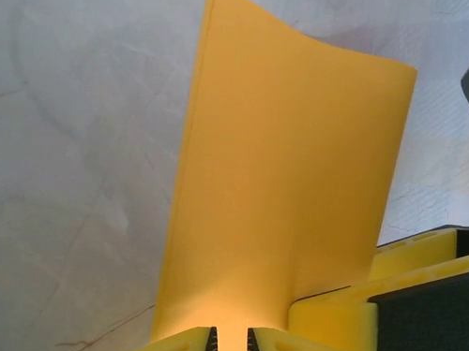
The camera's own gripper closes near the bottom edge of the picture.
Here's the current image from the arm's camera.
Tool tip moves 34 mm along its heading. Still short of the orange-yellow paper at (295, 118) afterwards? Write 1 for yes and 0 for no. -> 1
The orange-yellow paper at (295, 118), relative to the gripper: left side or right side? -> right
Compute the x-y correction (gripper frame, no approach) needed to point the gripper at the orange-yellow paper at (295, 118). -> right by 21 mm, then up by 46 mm
